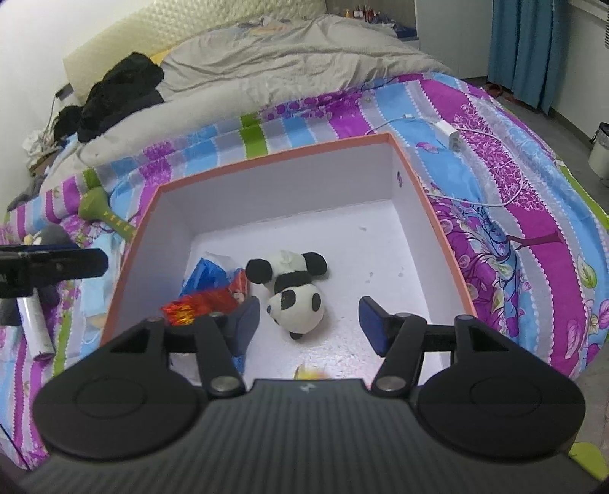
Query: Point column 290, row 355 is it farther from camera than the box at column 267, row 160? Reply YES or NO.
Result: NO
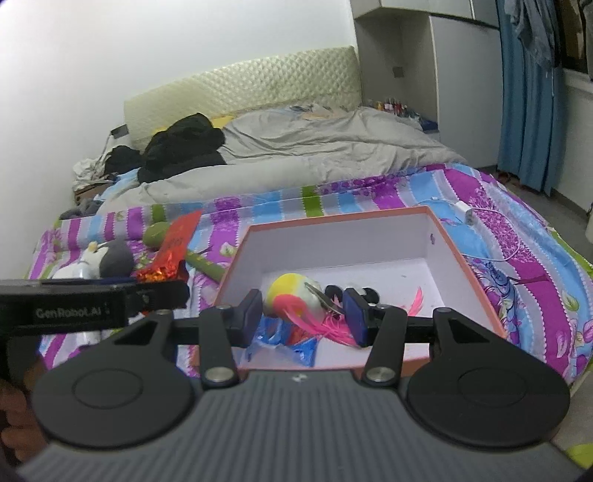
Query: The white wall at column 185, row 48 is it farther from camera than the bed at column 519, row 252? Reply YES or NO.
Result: YES
